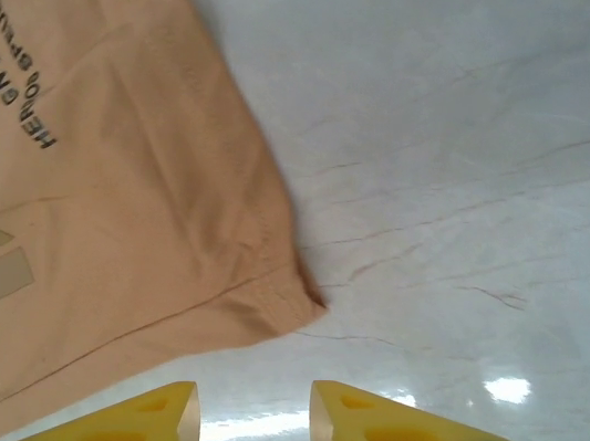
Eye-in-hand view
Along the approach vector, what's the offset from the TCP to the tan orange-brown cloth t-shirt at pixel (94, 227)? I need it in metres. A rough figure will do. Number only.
0.10

